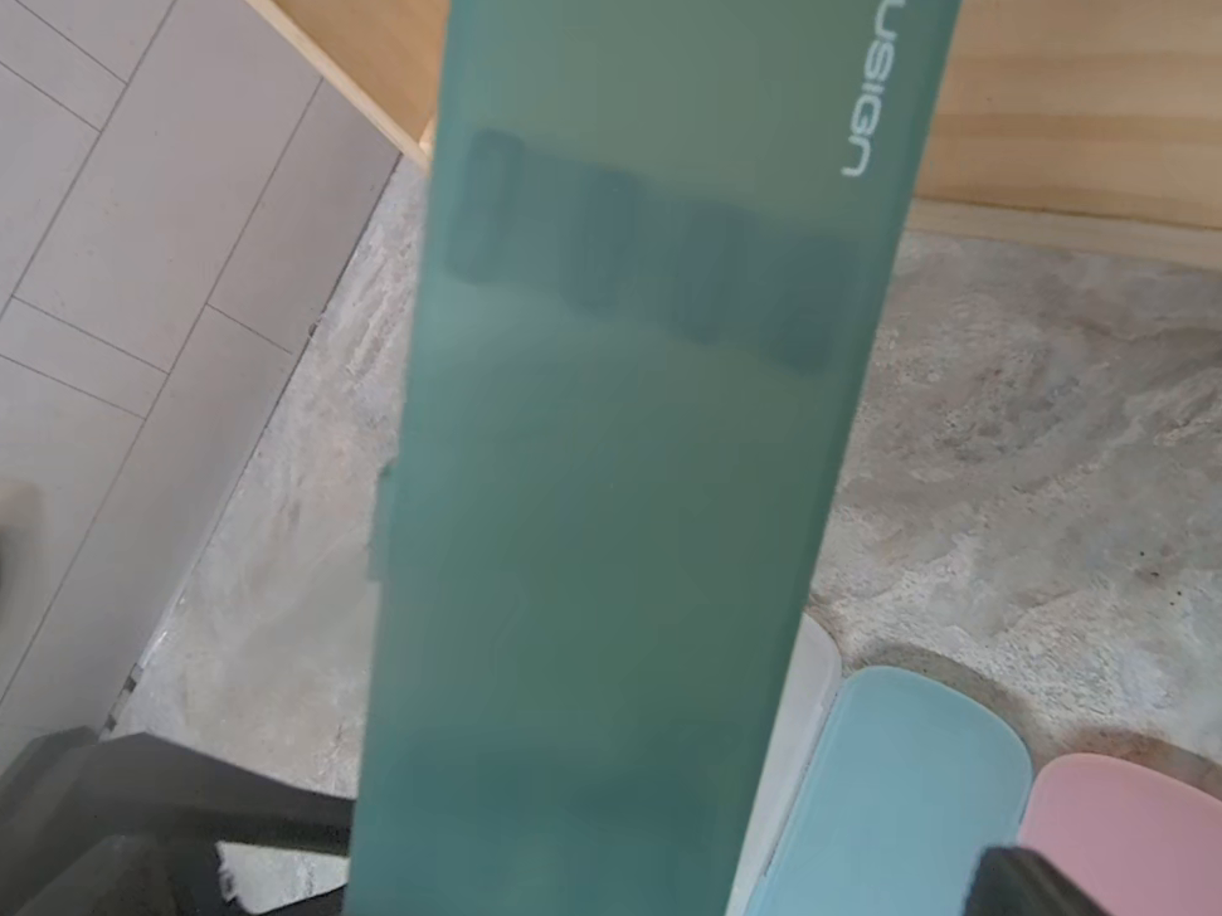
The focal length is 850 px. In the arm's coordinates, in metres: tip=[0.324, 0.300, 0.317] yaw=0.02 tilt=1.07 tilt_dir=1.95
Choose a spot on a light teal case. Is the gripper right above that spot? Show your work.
Light teal case: pixel (702, 14)
Where the gripper would land: (989, 895)
Error right in the image ~ 0.030 m (as if seen from straight overhead; perspective puts the point's pixel left of the landing spot)
Error up in the image ~ 0.100 m
Image right, in the arm's axes = (cos(yaw), sin(yaw)) = (cos(0.02), sin(0.02)) = (1.000, 0.020)
Image up, in the arm's axes = (-sin(yaw), cos(yaw)) = (-0.020, 1.000)
Move = error right * image right + error up * image up = 0.030 * (1.000, 0.020) + 0.100 * (-0.020, 1.000) = (0.028, 0.101) m
New position = tip + move = (0.324, 0.300) + (0.028, 0.101) = (0.352, 0.401) m
Length of the move = sqrt(0.028**2 + 0.101**2) = 0.105 m
Lined up (within 0.02 m)? 0.105 >= 0.02, so no
